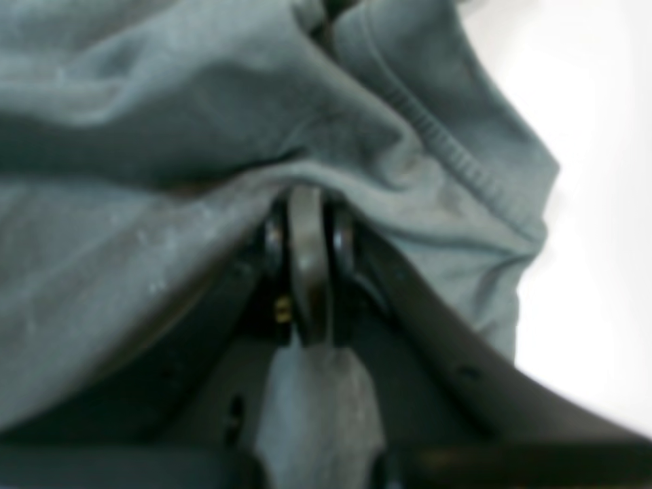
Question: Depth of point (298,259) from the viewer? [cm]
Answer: ~9.2 centimeters.

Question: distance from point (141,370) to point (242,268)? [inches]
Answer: ~1.3 inches.

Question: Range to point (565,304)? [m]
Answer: ~0.127 meters.

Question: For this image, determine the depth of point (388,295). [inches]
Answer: ~3.0 inches.

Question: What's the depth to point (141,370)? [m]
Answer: ~0.056 meters.

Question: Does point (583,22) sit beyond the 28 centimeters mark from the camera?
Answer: No.

